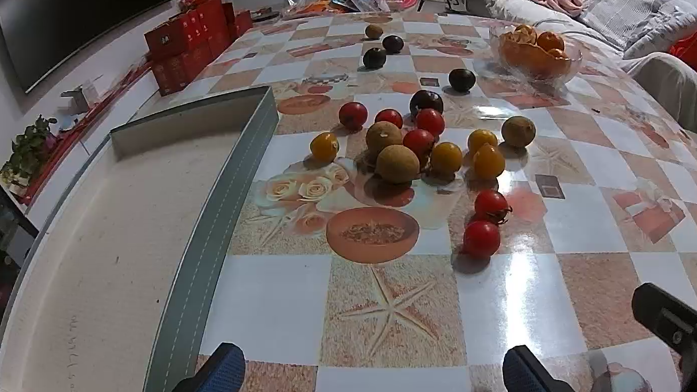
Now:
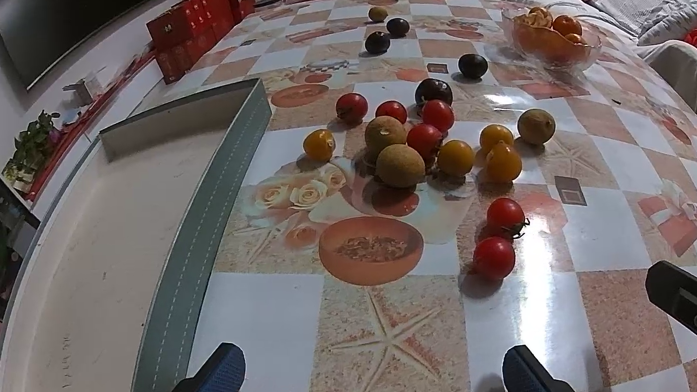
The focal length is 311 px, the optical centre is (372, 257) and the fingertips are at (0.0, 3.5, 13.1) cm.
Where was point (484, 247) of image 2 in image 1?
[472, 232]
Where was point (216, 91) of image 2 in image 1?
[226, 97]
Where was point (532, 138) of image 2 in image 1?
[515, 141]
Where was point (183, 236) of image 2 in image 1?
[202, 223]
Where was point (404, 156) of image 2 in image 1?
[402, 154]
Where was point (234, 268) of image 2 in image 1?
[247, 251]
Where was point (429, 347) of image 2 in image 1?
[427, 314]
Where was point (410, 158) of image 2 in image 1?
[406, 156]
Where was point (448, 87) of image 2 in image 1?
[439, 98]
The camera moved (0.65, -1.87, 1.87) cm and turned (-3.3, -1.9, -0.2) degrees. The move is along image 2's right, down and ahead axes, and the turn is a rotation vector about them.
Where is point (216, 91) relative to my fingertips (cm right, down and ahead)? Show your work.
In image 1: (226, 97)
Lens distortion: too large to triangulate
Depth by eye ≈ 19.8 cm
Right of the camera ≈ -12.3 cm
Down from the camera ≈ -13.1 cm
From the fingertips = (right, down, depth) − fingertips = (-12.3, -13.1, 19.8) − (0.0, 3.5, 13.1) = (-12.3, -16.6, 6.7) cm
Between the fingers? no
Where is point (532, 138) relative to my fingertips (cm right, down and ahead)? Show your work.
In image 1: (515, 141)
Lens distortion: large, but it mostly cancels out here
Corrected for the turn = (515, 141) rotated by (3.3, 1.9, 0.2) degrees = (532, 119)
Parallax in y = 119 − 138 = -19 px
Pixels from centre = 119 − 257 = -138 px
Depth = (focal length × move down − pixels from centre × move ahead) ÷ parallax = (311 × (-1.87) − (-138) × 1.87) ÷ (-19) = (-581.57 − (-258.06)) ÷ (-19) = -323.51 ÷ (-19) = 17.0 cm
Right of the camera ≈ 10.3 cm
Down from the camera ≈ -7.7 cm
From the fingertips = (right, down, depth) − fingertips = (10.3, -7.7, 17.0) − (0.0, 3.5, 13.1) = (10.3, -11.2, 3.9) cm
Between the fingers? no
